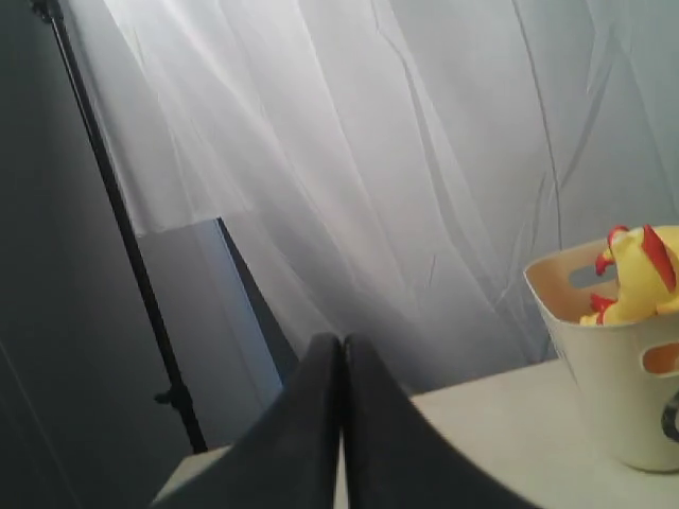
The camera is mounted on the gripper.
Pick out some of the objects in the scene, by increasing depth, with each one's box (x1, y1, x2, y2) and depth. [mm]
1. yellow rubber chicken: [580, 225, 679, 326], 333 mm
2. beige plastic basket: [525, 240, 679, 471], 425 mm
3. white curtain: [70, 0, 679, 390], 825 mm
4. black metal stand pole: [31, 0, 207, 453], 877 mm

